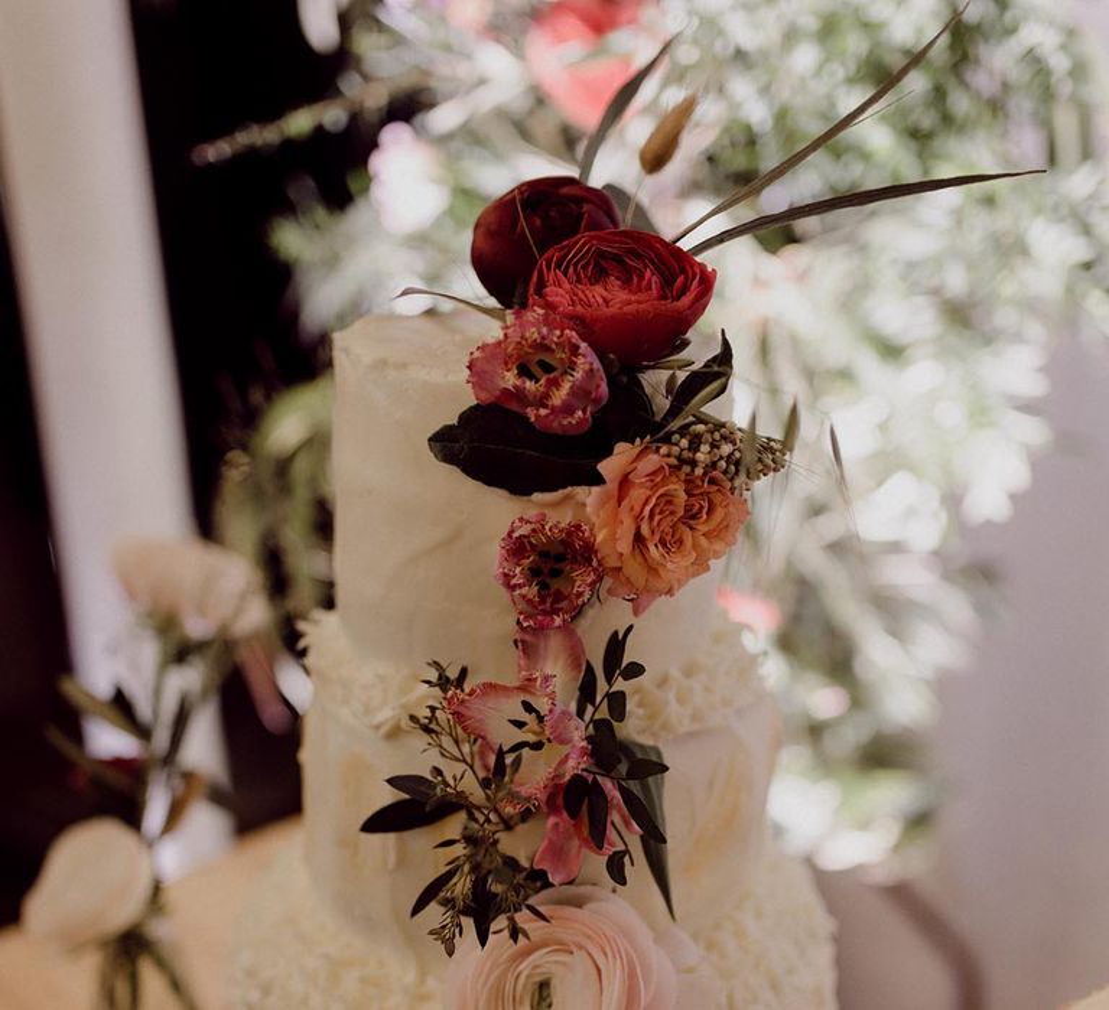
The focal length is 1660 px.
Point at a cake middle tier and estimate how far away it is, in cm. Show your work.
Pixel: (662, 713)
Endpoints: (306, 795), (770, 774)
Size in pixels = √((770 - 306)² + (795 - 774)²) = 464 px
True size ≈ 18.5 cm
Depth = focal length · true size / size in pixels = 1660 · 18.5 / 464 = 66.2 cm
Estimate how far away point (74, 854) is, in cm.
80.0
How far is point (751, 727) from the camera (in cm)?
68.2
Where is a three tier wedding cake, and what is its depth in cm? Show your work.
Pixel: (548, 635)
Endpoints: (504, 1003), (663, 51)
Size in pixels = √((663 - 504)² + (1003 - 51)²) = 965 px
True size ≈ 34.8 cm
Depth = focal length · true size / size in pixels = 1660 · 34.8 / 965 = 59.9 cm
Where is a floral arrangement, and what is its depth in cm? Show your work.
Pixel: (630, 541)
Endpoints: (536, 996), (666, 44)
Size in pixels = √((666 - 536)² + (996 - 44)²) = 961 px
True size ≈ 32.0 cm
Depth = focal length · true size / size in pixels = 1660 · 32.0 / 961 = 55.3 cm
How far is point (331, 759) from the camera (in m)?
0.675
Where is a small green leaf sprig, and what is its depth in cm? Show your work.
Pixel: (500, 808)
Endpoints: (413, 903), (644, 673)
Size in pixels = √((644 - 413)² + (903 - 673)²) = 326 px
True size ≈ 11.0 cm
Depth = focal length · true size / size in pixels = 1660 · 11.0 / 326 = 56.0 cm
